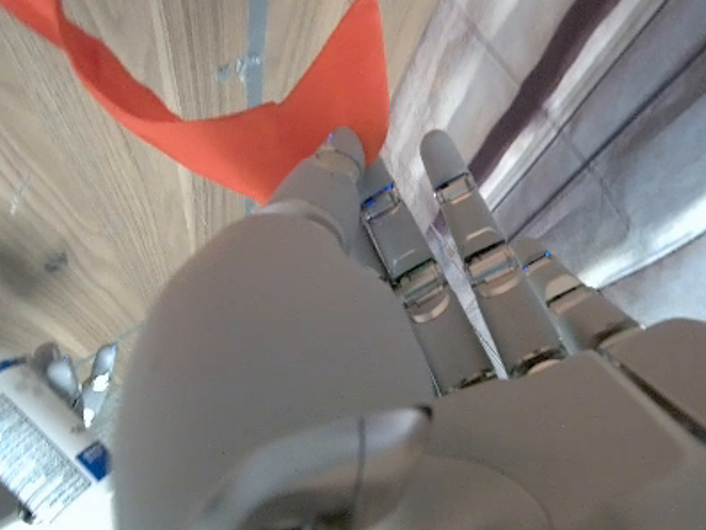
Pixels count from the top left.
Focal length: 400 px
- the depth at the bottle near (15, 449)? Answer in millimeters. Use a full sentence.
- The z-distance from the camera to the bottle near (15, 449) is 243 mm.
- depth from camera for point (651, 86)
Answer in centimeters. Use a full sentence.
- In this image, the depth of point (651, 86) is roughly 33.4 cm.
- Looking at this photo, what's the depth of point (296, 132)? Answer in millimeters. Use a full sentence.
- Point (296, 132) is at a depth of 142 mm.
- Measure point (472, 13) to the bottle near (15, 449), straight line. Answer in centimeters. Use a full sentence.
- Point (472, 13) and the bottle near (15, 449) sit about 53.9 cm from each other.
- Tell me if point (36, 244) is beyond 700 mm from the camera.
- No
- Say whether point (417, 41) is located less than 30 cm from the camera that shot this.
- No
